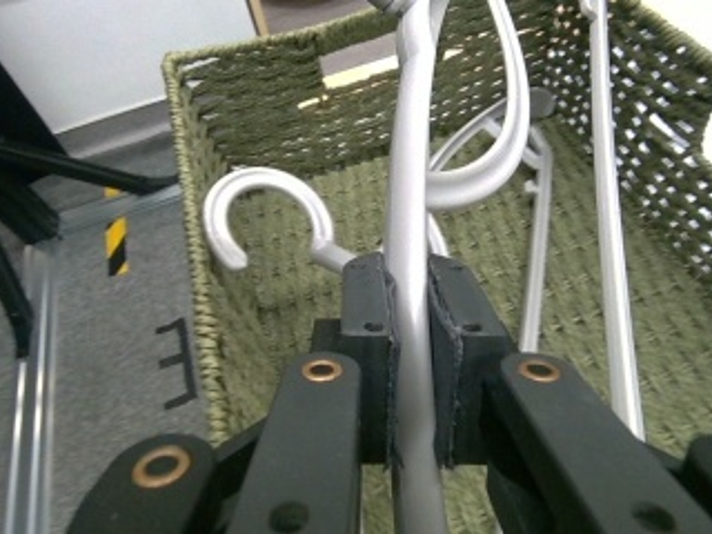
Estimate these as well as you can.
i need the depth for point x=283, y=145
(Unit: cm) 34.7 cm
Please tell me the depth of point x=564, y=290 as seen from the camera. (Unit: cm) 29.0 cm
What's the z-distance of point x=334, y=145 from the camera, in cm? 35.9 cm
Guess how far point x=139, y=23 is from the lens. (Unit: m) 1.191 m
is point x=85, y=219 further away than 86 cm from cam yes
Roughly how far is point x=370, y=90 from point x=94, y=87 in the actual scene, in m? 1.206 m
